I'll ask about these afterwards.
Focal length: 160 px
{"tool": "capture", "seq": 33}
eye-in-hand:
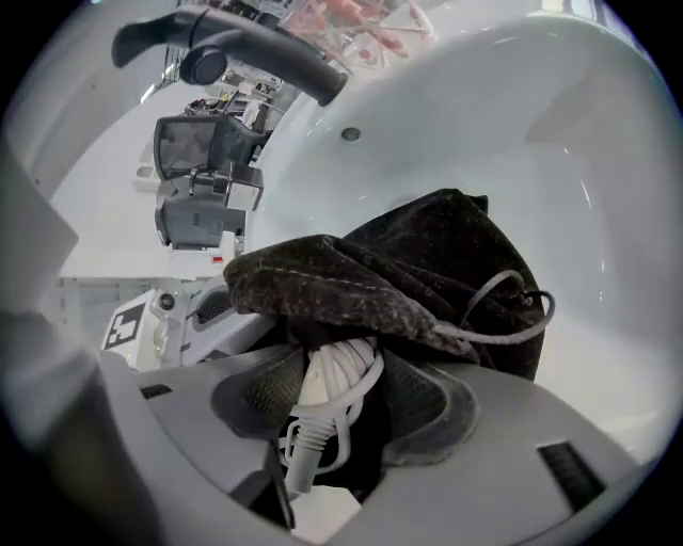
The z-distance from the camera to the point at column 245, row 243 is 0.365 metres.
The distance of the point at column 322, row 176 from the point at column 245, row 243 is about 0.275 metres.
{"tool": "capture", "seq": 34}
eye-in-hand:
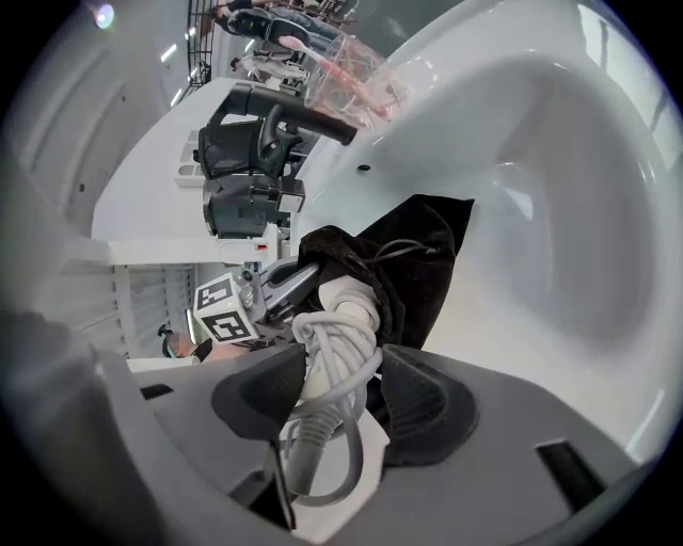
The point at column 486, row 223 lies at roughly 0.154 metres from the camera.
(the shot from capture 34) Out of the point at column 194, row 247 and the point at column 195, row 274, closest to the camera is the point at column 194, row 247.
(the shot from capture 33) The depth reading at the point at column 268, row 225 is 0.306 metres.
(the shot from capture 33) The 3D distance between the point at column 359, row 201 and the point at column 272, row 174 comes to 0.155 metres.
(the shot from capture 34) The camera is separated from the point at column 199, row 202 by 1.800 metres.
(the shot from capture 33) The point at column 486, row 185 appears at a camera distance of 0.120 metres.
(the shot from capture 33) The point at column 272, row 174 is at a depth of 0.240 metres.
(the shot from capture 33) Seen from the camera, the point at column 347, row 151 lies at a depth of 0.163 metres.
